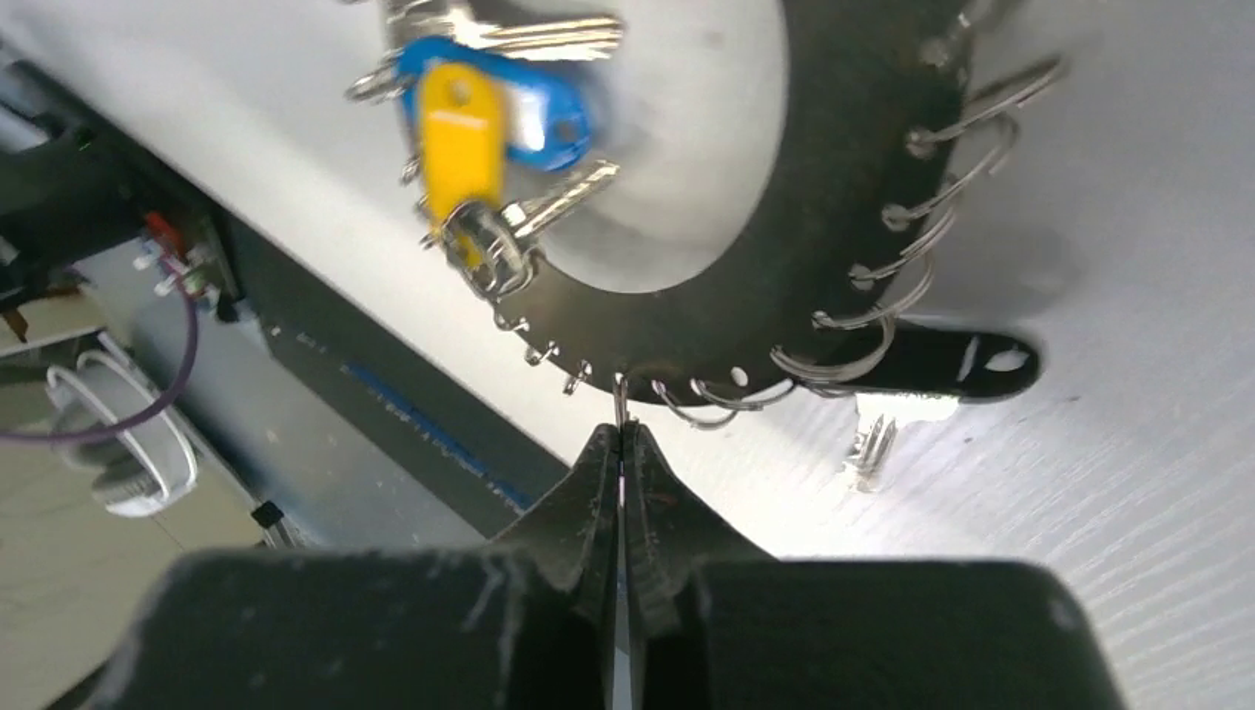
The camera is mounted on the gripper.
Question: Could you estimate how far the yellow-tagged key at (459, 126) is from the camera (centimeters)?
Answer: It's 13.9 cm away.

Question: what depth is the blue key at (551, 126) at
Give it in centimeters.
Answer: 13.9 cm, roughly.

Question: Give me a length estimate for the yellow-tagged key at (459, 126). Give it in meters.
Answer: Maybe 0.030 m.

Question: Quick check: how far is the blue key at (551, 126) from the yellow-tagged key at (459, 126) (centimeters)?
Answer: About 2.0 cm, straight-line.

